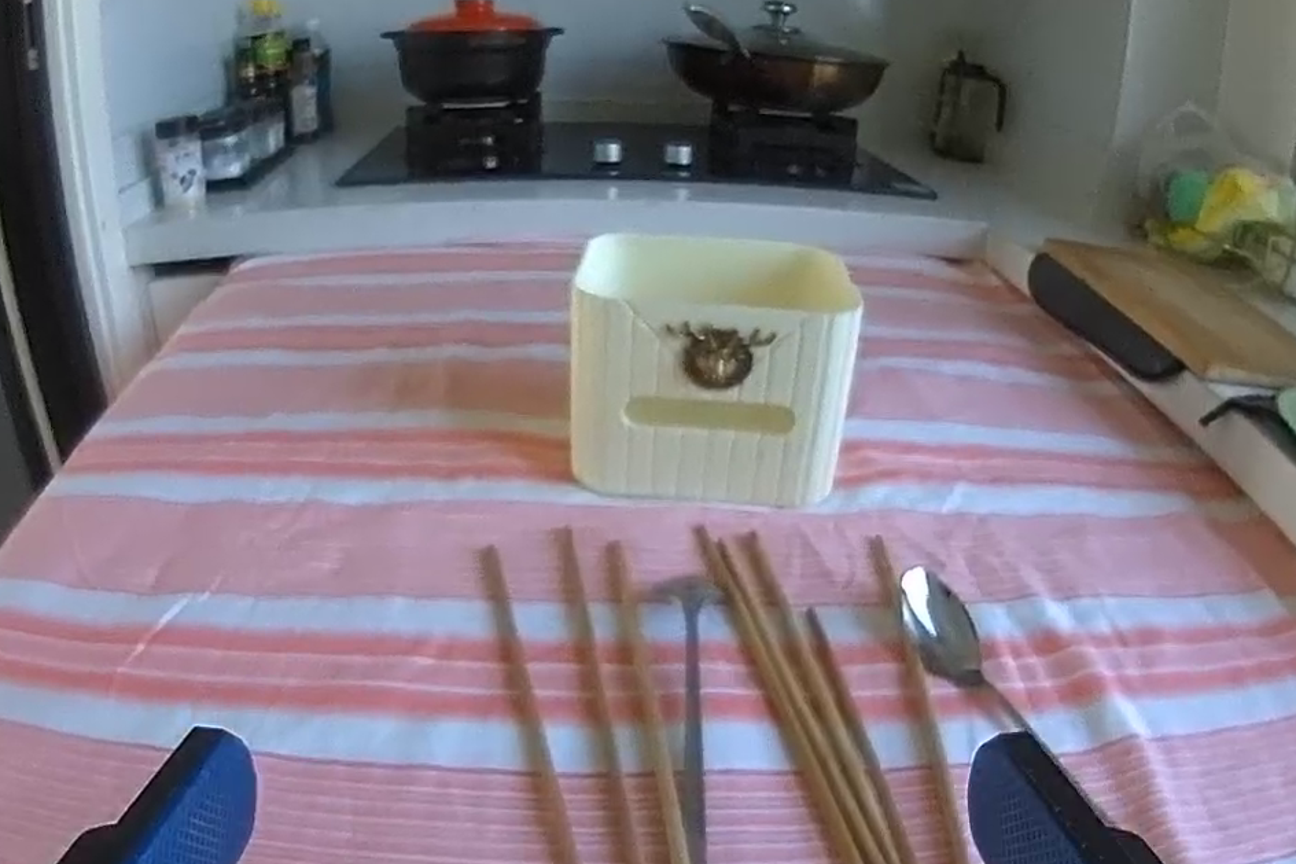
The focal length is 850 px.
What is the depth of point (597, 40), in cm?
128.9
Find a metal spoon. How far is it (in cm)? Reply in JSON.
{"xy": [947, 635], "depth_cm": 39.1}
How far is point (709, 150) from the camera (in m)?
1.13
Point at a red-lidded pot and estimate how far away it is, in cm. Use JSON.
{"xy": [474, 48], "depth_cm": 98.7}
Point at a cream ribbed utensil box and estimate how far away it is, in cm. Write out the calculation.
Pixel: (714, 371)
Edges: (570, 360), (849, 378)
Size in the image = sqrt((849 - 570)**2 + (378 - 360)**2) = 280 px
True size ~ 15.6 cm
Distance from the camera = focal length * true size / size in the image = 850 * 15.6 / 280 = 47.4 cm
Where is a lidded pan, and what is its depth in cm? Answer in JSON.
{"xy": [776, 69], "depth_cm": 96.9}
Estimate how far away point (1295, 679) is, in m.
0.36
